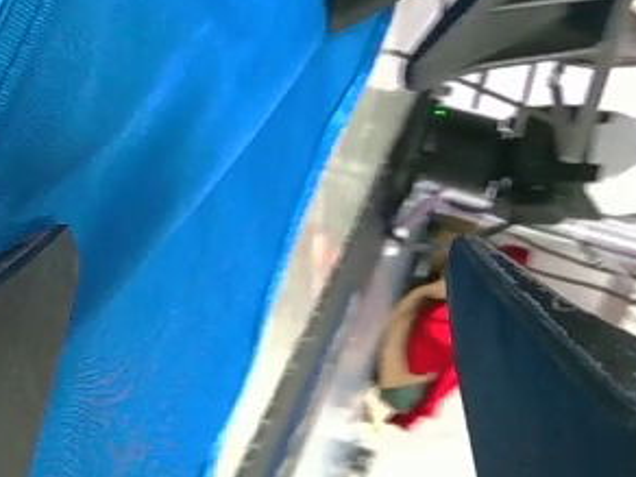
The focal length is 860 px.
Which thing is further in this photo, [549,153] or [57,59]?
[549,153]

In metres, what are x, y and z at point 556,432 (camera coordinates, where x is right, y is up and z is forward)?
(0.025, -0.020, 0.091)

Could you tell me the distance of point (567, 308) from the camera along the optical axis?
4.35 inches

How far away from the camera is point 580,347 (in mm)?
97

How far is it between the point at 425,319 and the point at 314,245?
2.201 feet

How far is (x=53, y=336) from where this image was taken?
144 mm

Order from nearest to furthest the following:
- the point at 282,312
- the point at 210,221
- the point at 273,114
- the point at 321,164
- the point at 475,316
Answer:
1. the point at 475,316
2. the point at 210,221
3. the point at 273,114
4. the point at 321,164
5. the point at 282,312

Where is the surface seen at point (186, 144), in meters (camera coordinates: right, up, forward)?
(-0.031, 0.022, 0.195)

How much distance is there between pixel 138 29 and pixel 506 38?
0.164 metres

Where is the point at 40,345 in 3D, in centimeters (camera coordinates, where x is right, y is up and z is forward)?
(-4.5, -1.7, 13.7)

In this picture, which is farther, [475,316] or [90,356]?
[90,356]

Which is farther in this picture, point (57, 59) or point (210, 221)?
point (210, 221)

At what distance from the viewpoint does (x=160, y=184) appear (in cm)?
18.7

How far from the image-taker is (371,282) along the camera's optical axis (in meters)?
0.665

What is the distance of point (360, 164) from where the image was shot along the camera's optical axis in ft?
1.572

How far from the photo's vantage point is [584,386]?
86mm

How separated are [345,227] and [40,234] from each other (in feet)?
1.166

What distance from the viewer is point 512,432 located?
109 millimetres

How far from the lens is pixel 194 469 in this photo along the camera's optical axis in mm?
290

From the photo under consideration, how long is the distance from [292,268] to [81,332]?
0.688 ft

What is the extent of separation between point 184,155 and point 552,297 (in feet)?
0.342

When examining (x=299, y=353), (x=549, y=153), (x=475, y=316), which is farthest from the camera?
(x=549, y=153)

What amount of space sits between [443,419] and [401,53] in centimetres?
79.9
